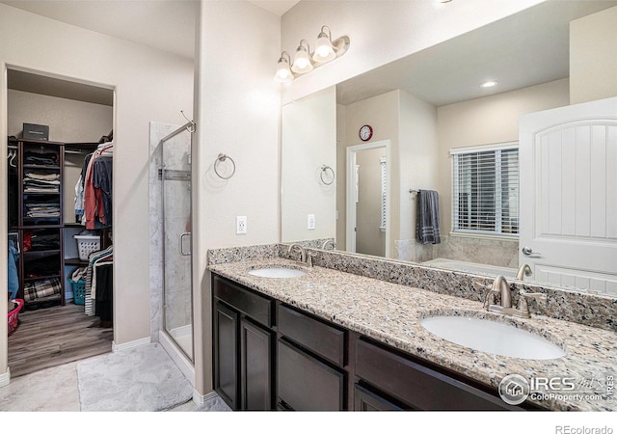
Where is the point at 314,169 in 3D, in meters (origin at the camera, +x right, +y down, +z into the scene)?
(0.04, -0.34, 2.18)

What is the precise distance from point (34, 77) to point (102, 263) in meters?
2.21

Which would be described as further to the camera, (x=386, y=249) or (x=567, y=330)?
(x=386, y=249)

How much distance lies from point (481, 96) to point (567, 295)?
84cm

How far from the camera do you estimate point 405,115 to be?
1.59m

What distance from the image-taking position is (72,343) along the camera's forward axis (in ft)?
9.25

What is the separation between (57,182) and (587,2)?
4949mm

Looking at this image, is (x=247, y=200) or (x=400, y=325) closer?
(x=400, y=325)

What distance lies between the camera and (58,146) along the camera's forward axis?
3826 mm

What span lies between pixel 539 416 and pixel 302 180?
1.82m

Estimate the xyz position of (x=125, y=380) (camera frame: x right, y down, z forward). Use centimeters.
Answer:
(-133, 119, 223)

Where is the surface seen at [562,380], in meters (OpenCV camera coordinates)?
(0.57, 0.37, 0.69)

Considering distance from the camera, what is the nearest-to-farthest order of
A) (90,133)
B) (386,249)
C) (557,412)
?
1. (557,412)
2. (386,249)
3. (90,133)

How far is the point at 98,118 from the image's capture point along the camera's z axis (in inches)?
170

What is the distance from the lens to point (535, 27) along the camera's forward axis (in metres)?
1.17

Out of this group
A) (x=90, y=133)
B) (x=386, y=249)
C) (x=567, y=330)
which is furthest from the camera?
(x=90, y=133)

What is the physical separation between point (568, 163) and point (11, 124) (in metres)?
5.30

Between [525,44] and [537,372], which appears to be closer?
[537,372]

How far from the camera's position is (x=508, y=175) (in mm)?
1221

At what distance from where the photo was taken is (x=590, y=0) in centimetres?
104

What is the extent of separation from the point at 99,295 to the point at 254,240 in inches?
81.7

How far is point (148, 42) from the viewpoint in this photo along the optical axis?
8.97 feet

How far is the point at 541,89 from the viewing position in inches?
44.7
